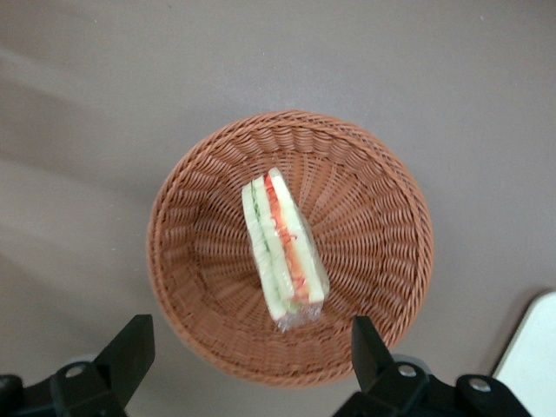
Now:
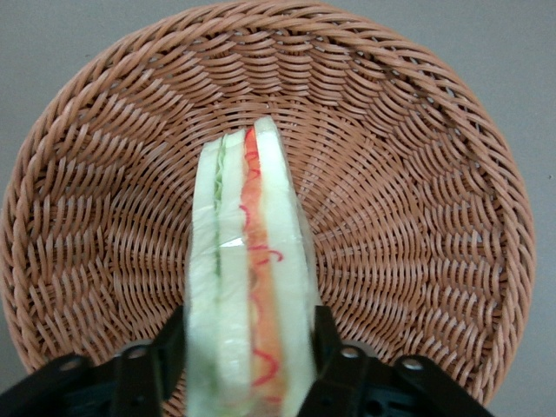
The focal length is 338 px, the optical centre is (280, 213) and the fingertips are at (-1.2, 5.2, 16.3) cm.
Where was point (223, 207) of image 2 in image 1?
[262, 219]
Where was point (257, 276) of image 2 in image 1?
[286, 247]
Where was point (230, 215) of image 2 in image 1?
[267, 222]
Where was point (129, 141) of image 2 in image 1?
[200, 192]
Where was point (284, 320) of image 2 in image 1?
[303, 263]
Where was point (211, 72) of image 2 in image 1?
[240, 149]
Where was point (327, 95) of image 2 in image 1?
[305, 148]
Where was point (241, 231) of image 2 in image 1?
[274, 229]
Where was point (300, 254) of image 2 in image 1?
[304, 234]
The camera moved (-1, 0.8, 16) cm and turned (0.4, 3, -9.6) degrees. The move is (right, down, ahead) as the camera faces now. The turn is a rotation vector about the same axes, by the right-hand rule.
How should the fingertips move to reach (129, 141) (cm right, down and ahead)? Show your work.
Same point in image 1: (200, 192)
Lens distortion: small
Corrected for the turn = (200, 192) rotated by (-0.4, -3, 9.6) degrees = (186, 179)
Parallax in x = 186 - 129 = 57 px
Pixels from centre = 186 - 280 = -94 px
Depth = (focal length × move right - pixels from centre × move ahead) / parallax = (338 × (-1) - (-94) × 16) / 57 = (-338 - (-1504)) / 57 = 1166 / 57 = 20.5 cm
Right of the camera = (x - centre x) × depth / focal length = (129 - 280) × 20.5 / 338 = -9.2 cm
Down from the camera = (y - centre y) × depth / focal length = (141 - 213) × 20.5 / 338 = -4.4 cm
From the fingertips = (right, down, depth) - fingertips = (-9.2, -4.4, 20.5) - (-1.2, 5.2, 16.3) = (-8.0, -9.6, 4.2) cm
Is that point where the fingertips would close? no
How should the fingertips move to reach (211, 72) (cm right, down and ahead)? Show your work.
Same point in image 1: (240, 149)
Lens distortion: small
Corrected for the turn = (240, 149) rotated by (-0.4, -3, 9.6) degrees = (233, 144)
Parallax in y = 144 - 72 = 72 px
Pixels from centre = 144 - 213 = -69 px
Depth = (focal length × move down - pixels from centre × move ahead) / parallax = (338 × 0.8 - (-69) × 16) / 72 = (270.4 - (-1104)) / 72 = 1374.4 / 72 = 19.1 cm
Right of the camera = (x - centre x) × depth / focal length = (211 - 280) × 19.1 / 338 = -3.9 cm
Down from the camera = (y - centre y) × depth / focal length = (72 - 213) × 19.1 / 338 = -8.0 cm
From the fingertips = (right, down, depth) - fingertips = (-3.9, -8.0, 19.1) - (-1.2, 5.2, 16.3) = (-2.7, -13.2, 2.8) cm
Is that point where the fingertips would close? no
